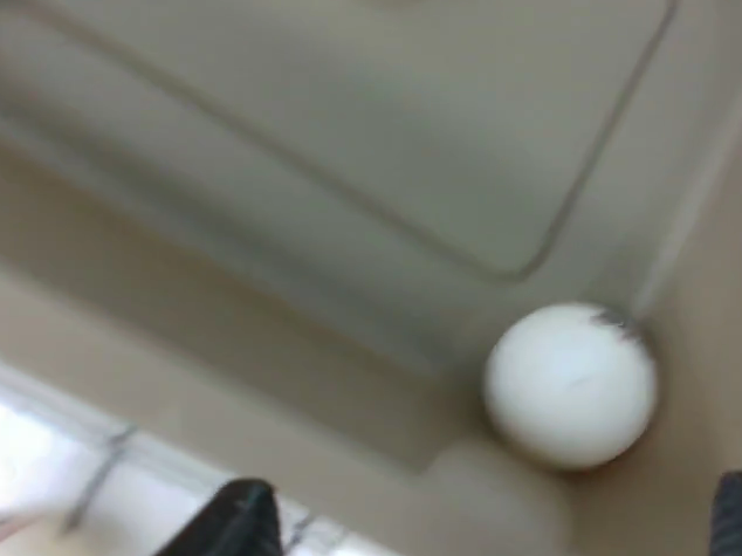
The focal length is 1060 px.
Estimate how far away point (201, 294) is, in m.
0.228
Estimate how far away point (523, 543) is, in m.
0.181
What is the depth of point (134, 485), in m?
0.248
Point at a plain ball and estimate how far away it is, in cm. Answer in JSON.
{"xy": [572, 384], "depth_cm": 24.2}
